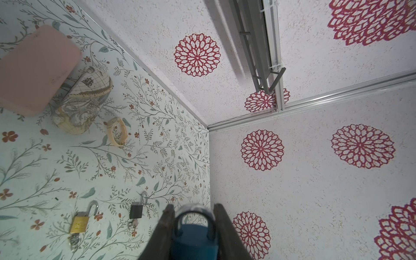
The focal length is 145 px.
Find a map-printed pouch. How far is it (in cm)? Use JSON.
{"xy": [82, 105], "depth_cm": 29.0}
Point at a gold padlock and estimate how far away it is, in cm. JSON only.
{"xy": [78, 222], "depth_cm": 26.9}
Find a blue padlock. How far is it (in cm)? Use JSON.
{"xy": [194, 238], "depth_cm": 7.5}
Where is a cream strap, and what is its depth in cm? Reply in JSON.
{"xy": [117, 131], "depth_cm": 38.3}
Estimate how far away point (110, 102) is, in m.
0.382
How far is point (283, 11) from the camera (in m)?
0.402
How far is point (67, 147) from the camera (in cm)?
28.5
